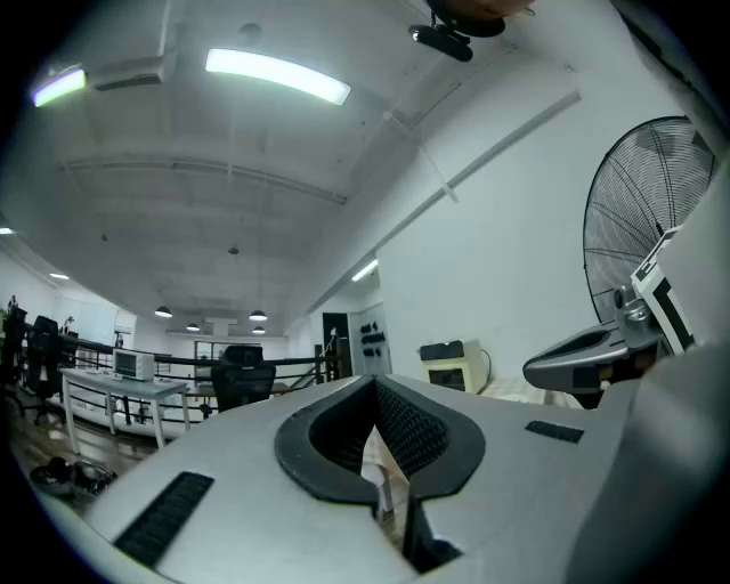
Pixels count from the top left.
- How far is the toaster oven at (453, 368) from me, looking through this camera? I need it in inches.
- Roughly 27.6 inches.
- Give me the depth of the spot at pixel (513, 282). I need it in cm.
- Depth: 79.3 centimeters.
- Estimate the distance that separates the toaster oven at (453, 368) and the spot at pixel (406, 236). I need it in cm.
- Roughly 117.7 centimeters in a straight line.
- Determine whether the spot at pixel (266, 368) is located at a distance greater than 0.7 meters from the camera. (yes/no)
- Yes
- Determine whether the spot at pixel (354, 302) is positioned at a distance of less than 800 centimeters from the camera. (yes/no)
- Yes
